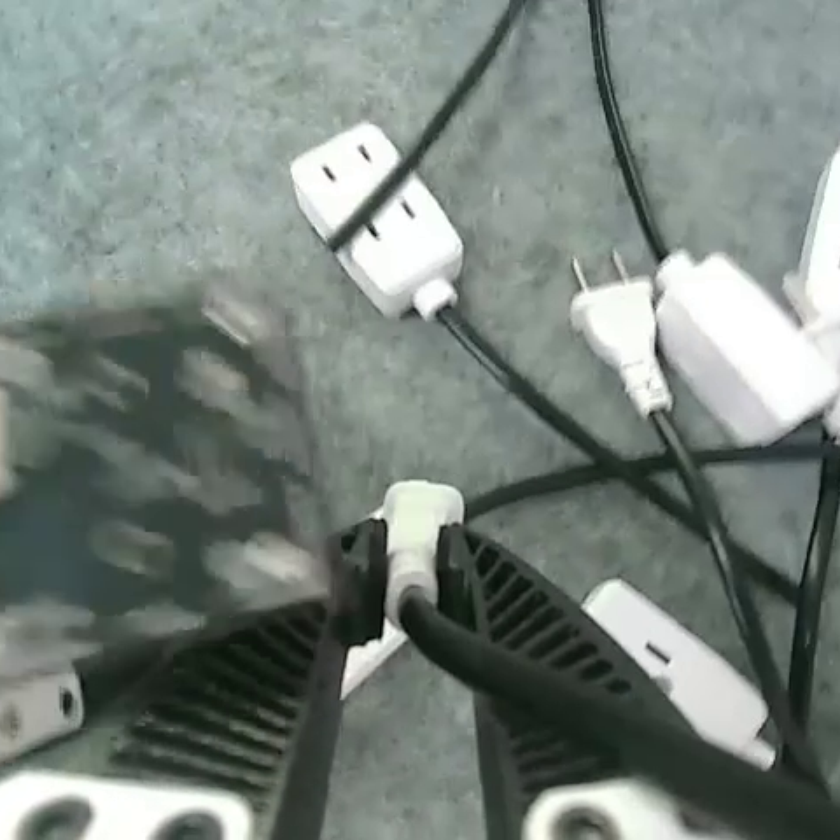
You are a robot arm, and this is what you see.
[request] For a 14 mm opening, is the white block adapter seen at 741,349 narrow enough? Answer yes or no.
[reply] no
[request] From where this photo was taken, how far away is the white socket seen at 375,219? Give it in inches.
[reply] The white socket seen at 375,219 lies at roughly 8.4 in from the camera.
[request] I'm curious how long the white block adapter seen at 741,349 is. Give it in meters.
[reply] Measured along its longest side, the white block adapter seen at 741,349 is about 0.055 m.
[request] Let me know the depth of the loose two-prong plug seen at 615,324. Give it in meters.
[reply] In this image, the depth of the loose two-prong plug seen at 615,324 is roughly 0.220 m.
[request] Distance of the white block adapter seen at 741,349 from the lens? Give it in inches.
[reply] In camera coordinates, the white block adapter seen at 741,349 has a depth of 8.1 in.
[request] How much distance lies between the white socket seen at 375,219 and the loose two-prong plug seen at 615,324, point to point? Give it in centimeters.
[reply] The vector from the white socket seen at 375,219 to the loose two-prong plug seen at 615,324 has a length of 7.2 cm.
